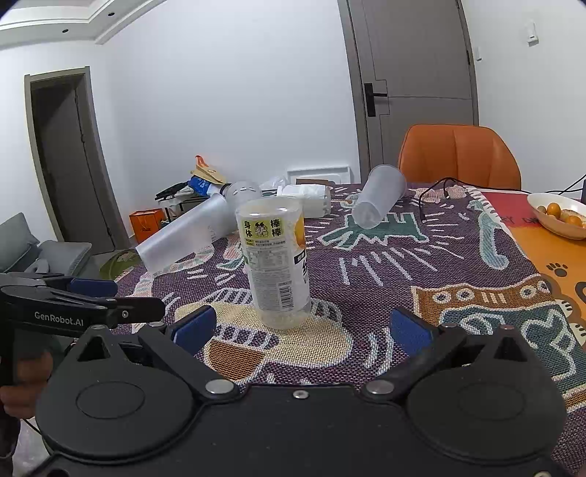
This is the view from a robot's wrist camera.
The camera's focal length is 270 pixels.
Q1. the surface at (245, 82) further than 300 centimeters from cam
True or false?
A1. false

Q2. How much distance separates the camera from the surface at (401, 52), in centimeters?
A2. It's 136.2 centimeters away.

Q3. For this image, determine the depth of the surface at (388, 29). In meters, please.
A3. The camera is 1.303 meters from the surface at (388, 29).

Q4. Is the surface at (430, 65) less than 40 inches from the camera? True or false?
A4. false

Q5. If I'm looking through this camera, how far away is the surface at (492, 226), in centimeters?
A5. Looks like 36.1 centimeters.

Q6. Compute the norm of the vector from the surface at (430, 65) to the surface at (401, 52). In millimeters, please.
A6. Just about 208 millimeters.

